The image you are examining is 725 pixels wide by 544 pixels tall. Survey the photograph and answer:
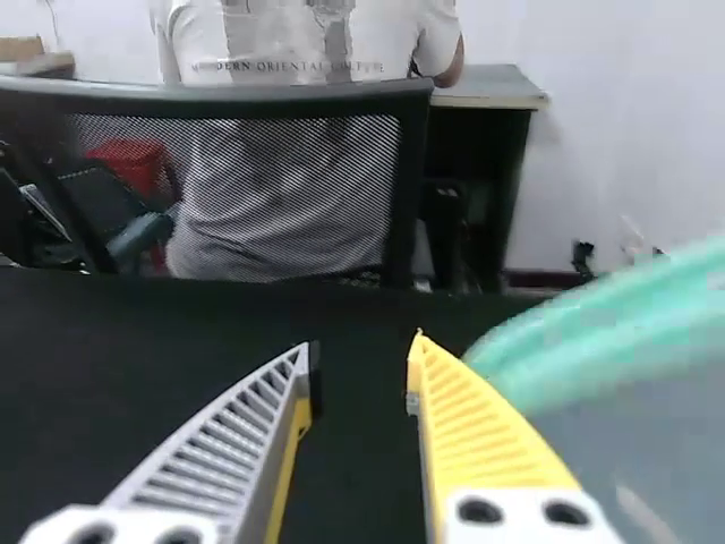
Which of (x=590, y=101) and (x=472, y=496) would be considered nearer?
(x=472, y=496)

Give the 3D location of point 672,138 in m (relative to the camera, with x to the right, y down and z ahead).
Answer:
(0.775, -0.304, 1.245)

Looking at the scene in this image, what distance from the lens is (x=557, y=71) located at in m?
1.459

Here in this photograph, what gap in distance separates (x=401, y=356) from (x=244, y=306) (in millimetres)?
167

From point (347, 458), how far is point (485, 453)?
0.871 feet

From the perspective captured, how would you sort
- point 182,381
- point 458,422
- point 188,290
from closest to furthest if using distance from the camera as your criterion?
point 458,422, point 182,381, point 188,290

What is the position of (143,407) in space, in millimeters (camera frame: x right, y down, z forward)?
(-153, 105, 382)

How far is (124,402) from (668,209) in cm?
134.6

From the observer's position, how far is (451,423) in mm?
102

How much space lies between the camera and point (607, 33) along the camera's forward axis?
1357mm

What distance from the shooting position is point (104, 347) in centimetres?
44.5

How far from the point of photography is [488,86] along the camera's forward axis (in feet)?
4.382

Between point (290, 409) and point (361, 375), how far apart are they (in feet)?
1.025

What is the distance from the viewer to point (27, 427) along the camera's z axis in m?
0.363

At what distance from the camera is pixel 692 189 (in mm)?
1196

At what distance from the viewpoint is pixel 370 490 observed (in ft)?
1.050

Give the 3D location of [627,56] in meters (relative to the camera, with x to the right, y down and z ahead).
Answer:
(0.729, -0.551, 1.362)

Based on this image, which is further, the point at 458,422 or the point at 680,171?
the point at 680,171

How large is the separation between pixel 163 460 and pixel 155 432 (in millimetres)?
304

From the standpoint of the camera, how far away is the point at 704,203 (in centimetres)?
115.9

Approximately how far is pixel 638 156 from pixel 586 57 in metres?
0.307

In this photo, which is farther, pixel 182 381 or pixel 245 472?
pixel 182 381

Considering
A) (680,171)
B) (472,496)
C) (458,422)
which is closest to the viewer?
(472,496)
